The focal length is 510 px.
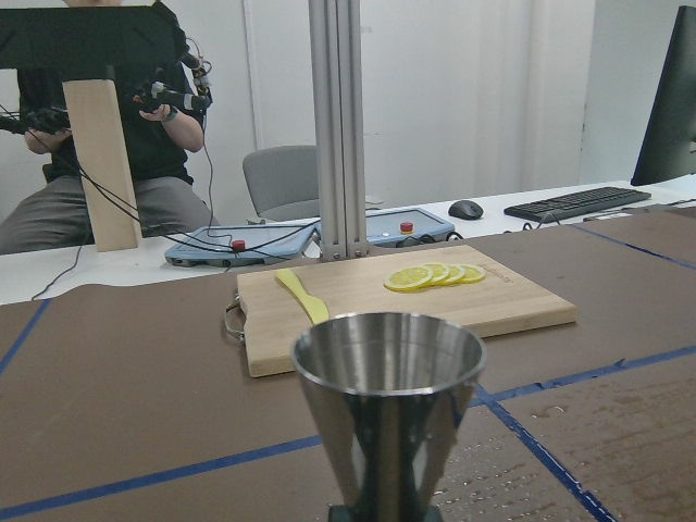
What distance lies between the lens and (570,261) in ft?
2.270

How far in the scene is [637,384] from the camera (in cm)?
40.7

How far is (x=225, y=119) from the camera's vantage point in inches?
96.44

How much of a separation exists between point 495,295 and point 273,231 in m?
0.747

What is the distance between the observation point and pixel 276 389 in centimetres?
42.7

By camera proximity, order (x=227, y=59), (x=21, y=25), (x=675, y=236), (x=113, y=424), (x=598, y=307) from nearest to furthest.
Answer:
1. (x=113, y=424)
2. (x=598, y=307)
3. (x=675, y=236)
4. (x=21, y=25)
5. (x=227, y=59)

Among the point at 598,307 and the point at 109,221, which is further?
the point at 109,221

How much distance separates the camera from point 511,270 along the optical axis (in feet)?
2.041

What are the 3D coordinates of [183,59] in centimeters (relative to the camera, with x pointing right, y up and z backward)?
(-38.8, 48.0, -118.5)

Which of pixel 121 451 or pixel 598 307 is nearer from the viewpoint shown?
pixel 121 451

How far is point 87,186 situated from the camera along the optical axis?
1177mm

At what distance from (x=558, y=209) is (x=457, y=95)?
165.8 centimetres

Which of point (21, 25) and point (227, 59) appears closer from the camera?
point (21, 25)

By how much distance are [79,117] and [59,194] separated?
410 millimetres

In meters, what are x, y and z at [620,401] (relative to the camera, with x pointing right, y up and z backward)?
(0.209, -0.106, -0.388)

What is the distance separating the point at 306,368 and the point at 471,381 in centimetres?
4.4

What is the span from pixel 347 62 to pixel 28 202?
46.46 inches

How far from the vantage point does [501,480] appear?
317 mm

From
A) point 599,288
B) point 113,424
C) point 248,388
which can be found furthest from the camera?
point 599,288

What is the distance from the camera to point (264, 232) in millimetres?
1202

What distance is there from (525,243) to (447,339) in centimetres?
68.3

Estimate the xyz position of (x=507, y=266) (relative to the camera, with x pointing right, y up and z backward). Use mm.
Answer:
(215, -4, -686)

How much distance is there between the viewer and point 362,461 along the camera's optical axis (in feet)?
0.401
